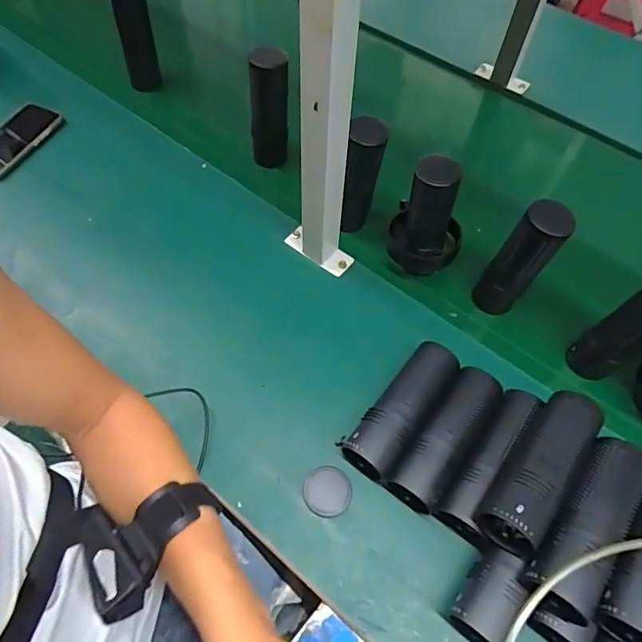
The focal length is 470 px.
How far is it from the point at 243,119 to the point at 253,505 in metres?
1.222

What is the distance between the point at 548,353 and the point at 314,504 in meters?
0.357

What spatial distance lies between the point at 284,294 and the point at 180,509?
15.47 inches

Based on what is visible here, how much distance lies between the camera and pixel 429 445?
0.495 meters

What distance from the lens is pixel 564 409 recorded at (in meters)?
0.478

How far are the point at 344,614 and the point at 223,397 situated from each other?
283 mm

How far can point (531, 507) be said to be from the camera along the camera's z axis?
1.340 ft

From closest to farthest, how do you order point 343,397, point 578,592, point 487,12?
point 578,592 < point 343,397 < point 487,12

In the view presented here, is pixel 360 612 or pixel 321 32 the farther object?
pixel 360 612

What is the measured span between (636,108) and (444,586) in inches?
47.72

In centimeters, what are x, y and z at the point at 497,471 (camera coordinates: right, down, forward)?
(17.7, 15.1, 47.4)

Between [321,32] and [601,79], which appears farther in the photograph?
[601,79]

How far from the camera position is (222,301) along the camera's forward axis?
2.260 ft

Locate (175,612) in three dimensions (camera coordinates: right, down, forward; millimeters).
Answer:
(-139, 277, 450)

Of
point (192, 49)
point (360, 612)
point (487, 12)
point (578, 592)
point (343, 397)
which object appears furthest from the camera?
point (192, 49)

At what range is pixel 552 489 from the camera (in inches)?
16.41

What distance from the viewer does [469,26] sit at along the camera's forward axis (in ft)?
3.181

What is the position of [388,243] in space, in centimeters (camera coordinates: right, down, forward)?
(9.2, -10.7, 64.8)

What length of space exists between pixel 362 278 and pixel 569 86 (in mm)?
911

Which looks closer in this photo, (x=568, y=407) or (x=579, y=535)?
(x=579, y=535)

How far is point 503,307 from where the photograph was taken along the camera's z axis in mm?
628

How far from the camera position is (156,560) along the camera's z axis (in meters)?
0.329

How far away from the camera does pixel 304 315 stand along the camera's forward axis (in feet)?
2.190
